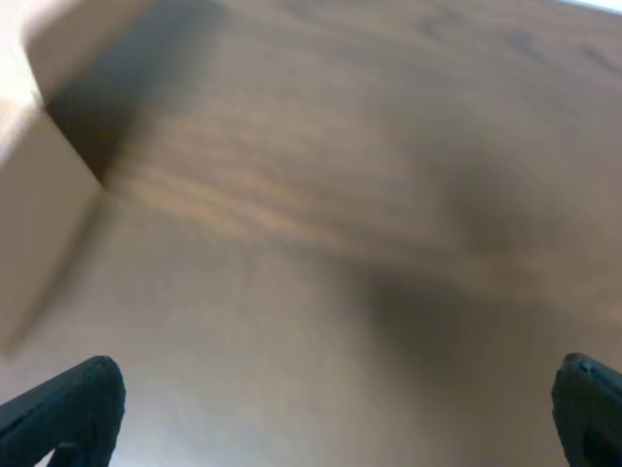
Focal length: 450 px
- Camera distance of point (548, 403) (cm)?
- Roughly 29.4 cm.
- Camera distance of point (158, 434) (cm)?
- Roughly 28.0 cm.
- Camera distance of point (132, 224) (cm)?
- Roughly 33.4 cm.
